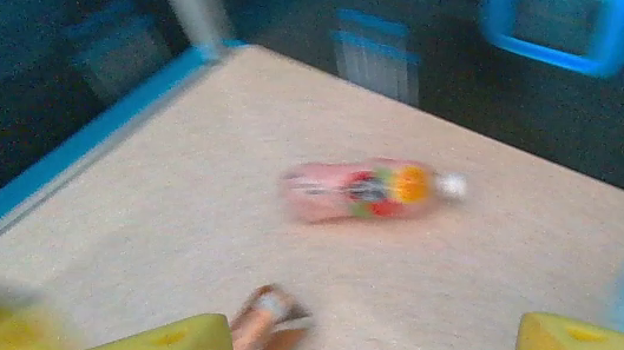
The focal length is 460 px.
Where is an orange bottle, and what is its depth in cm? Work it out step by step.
Position in the image: (379, 186)
Edge pixels: (282, 193), (465, 183)
Size in pixels = sqrt((465 - 282)^2 + (193 - 183)^2) = 183 px
Actual size ≈ 20.9 cm
Distance = focal length * actual size / size in pixels = 460 * 20.9 / 183 = 52.5 cm
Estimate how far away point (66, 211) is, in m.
0.63
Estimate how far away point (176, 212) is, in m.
0.60
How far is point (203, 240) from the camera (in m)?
0.57
